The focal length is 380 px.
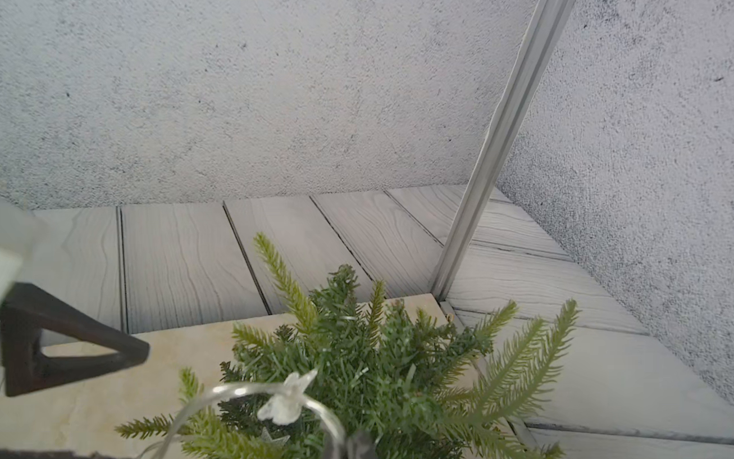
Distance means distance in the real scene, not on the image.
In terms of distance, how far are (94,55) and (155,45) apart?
0.192 ft

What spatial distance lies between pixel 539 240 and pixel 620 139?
176mm

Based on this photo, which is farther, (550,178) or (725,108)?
(550,178)

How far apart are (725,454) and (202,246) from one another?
653 millimetres

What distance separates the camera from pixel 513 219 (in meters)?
0.643

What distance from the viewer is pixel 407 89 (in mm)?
516

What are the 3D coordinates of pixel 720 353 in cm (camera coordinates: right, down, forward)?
(36.6, 11.9, 41.1)

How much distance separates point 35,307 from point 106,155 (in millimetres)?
314

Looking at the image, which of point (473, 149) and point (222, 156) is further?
point (473, 149)

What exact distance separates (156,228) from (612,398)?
64.1 cm

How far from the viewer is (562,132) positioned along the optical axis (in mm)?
544

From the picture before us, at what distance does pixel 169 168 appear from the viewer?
464 mm

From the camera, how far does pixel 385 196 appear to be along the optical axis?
23.99 inches

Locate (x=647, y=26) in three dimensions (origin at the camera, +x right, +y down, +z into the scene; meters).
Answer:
(0.318, -0.216, 0.443)

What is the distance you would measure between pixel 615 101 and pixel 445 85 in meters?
0.209

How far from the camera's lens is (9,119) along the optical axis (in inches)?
14.65

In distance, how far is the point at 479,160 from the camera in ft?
2.013

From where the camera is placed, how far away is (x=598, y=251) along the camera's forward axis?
1.718 feet

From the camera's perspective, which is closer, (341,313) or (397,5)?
(341,313)

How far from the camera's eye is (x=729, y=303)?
15.87 inches

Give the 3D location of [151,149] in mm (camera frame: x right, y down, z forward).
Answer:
(-262, -90, 442)

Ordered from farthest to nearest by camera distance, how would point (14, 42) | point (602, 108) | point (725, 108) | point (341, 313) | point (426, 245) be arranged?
point (426, 245)
point (602, 108)
point (725, 108)
point (14, 42)
point (341, 313)

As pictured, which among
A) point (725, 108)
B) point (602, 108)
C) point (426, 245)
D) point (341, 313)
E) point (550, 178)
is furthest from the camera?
point (426, 245)
